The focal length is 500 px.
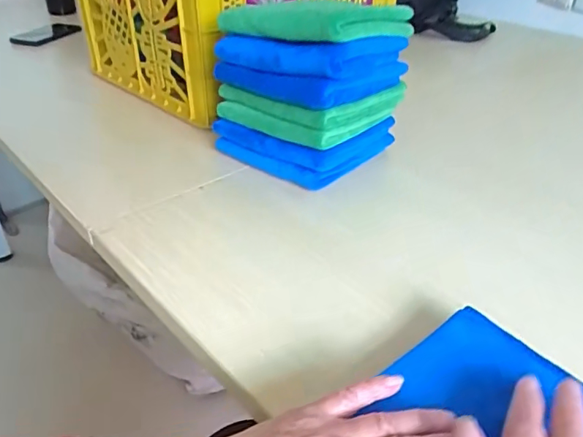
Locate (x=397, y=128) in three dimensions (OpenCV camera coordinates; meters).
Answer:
(0.246, -0.210, 1.156)

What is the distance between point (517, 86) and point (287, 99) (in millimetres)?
879

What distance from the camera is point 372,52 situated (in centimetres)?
57.9

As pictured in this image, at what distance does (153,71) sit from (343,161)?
391 mm

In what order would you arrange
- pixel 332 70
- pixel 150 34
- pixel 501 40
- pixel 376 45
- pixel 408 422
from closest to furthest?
pixel 408 422 < pixel 332 70 < pixel 376 45 < pixel 150 34 < pixel 501 40

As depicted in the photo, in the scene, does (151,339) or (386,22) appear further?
(151,339)

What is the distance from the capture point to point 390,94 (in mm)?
639

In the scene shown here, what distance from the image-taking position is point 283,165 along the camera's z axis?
615mm

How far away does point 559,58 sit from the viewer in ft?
4.047

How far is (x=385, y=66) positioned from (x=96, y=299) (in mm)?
997

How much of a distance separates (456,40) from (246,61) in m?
0.947

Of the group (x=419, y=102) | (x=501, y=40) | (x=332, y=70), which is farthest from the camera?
(x=501, y=40)

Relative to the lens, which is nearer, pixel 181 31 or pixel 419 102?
pixel 181 31

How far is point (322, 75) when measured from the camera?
20.80 inches

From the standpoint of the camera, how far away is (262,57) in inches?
23.15

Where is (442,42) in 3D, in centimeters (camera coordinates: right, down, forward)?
(41.1, -47.9, 135.2)

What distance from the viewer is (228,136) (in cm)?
64.8

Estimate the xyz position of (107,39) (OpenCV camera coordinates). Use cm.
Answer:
(-34.6, -33.7, 93.6)

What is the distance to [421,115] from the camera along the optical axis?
1.180m

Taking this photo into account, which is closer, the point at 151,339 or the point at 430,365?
the point at 430,365

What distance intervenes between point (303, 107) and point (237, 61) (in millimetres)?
113

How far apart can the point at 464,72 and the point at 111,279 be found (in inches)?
40.43

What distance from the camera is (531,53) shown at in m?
1.253
